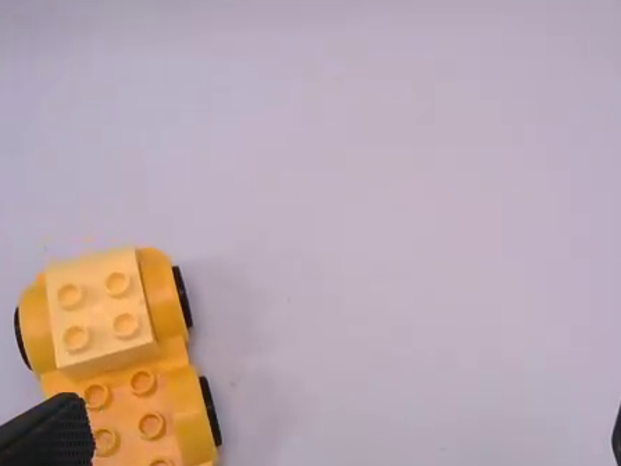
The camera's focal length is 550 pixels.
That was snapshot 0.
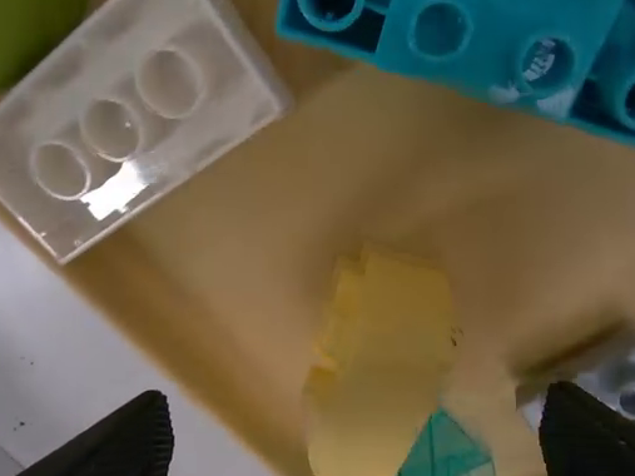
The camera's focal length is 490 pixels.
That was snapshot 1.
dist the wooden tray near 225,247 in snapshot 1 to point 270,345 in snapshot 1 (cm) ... 3.1
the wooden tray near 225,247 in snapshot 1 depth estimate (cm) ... 12.4
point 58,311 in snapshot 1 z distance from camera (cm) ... 14.2
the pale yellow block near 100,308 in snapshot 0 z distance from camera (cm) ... 19.7
